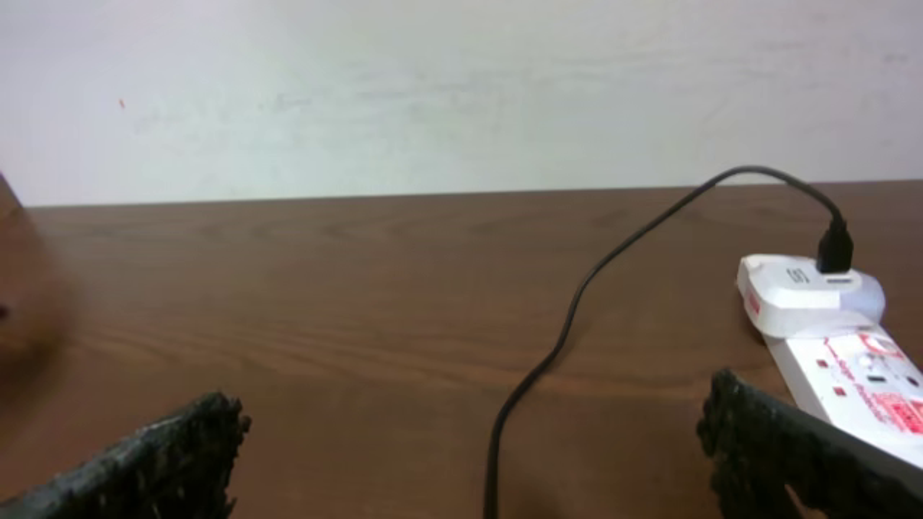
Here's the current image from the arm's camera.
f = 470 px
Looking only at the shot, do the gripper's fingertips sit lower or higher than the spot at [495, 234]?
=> lower
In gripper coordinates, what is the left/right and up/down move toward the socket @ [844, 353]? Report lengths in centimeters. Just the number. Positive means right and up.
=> +23.3, -9.9
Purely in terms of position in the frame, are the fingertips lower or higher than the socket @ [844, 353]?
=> lower
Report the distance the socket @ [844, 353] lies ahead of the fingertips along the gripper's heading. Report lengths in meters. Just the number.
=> 0.161
